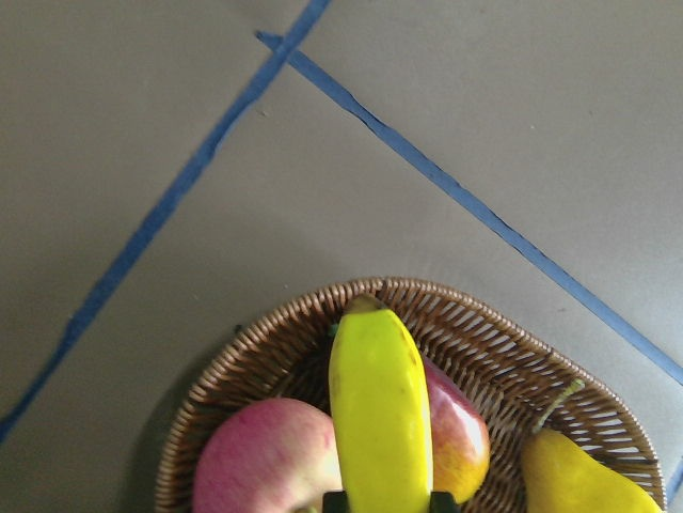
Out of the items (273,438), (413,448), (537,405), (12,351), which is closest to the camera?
(413,448)

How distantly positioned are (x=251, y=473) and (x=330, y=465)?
0.034 metres

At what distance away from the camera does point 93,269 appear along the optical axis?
26.7 cm

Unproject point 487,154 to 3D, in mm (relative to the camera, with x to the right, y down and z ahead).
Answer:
(92, -64, 316)

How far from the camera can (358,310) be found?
160mm

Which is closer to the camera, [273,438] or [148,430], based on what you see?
[273,438]

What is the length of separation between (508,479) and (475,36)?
27.9cm

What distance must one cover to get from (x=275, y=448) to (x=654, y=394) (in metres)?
0.294

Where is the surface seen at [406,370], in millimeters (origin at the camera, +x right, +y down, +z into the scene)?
(18, 33, 139)

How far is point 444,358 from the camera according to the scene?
0.980 ft

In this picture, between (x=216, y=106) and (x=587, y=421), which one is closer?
(x=216, y=106)

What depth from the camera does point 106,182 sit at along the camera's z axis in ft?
0.874

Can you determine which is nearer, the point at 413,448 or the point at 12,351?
the point at 413,448

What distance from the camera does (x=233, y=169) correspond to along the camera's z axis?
281 millimetres

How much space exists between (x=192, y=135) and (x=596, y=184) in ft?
0.865

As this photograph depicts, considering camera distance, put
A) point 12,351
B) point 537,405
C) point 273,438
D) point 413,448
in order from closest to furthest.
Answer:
point 413,448
point 273,438
point 12,351
point 537,405

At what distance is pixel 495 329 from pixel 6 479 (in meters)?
0.278

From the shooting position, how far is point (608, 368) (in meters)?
0.345

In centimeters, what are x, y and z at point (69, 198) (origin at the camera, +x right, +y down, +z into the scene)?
(-14.6, -3.0, 26.3)

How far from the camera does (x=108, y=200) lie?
0.267m

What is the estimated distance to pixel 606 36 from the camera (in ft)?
1.089

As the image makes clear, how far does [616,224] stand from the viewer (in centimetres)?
34.1

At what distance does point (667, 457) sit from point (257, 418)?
1.053ft
